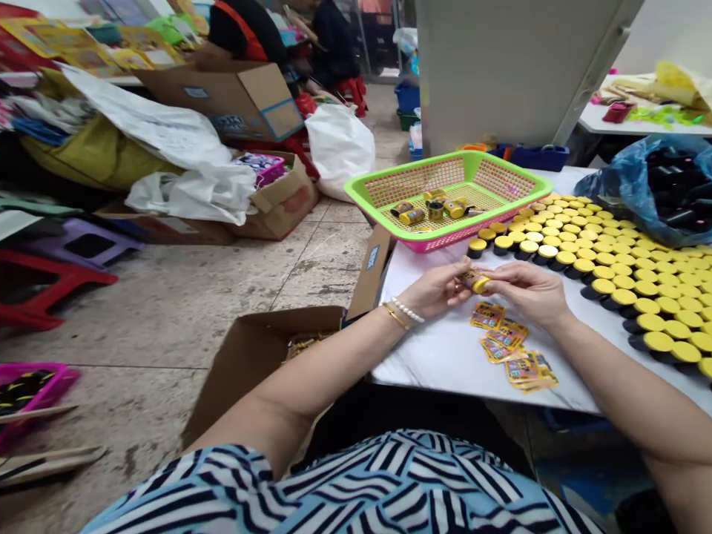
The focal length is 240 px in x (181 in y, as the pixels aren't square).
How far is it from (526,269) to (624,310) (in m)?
0.22

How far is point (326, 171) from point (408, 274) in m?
1.41

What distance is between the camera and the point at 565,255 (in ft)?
1.03

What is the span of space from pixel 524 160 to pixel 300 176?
125.5 cm

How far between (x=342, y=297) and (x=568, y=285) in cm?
101.1

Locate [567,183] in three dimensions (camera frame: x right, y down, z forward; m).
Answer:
(0.538, -0.293, 0.486)

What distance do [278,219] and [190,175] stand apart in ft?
1.41

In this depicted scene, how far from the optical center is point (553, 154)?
1.726ft

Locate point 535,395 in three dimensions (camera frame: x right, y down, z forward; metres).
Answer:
(0.220, 0.218, 0.251)

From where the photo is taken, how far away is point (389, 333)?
1.017 ft

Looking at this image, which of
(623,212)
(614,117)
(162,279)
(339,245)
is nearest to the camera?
(623,212)

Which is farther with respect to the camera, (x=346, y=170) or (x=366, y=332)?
(x=346, y=170)

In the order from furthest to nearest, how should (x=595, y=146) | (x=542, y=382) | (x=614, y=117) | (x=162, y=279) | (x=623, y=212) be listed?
(x=162, y=279) → (x=595, y=146) → (x=614, y=117) → (x=623, y=212) → (x=542, y=382)

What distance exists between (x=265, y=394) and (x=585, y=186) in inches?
29.74

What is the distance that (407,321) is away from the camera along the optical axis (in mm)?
317

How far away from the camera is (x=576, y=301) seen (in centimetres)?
30.4

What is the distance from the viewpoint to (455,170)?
524mm

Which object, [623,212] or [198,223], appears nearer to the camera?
[623,212]

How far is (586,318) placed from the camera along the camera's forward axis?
0.938 feet

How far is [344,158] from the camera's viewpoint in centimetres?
152.2

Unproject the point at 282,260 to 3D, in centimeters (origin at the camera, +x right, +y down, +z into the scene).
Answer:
(-36.8, -4.6, 151.1)

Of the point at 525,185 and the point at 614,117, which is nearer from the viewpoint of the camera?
the point at 525,185

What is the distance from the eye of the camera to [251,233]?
1.56 metres
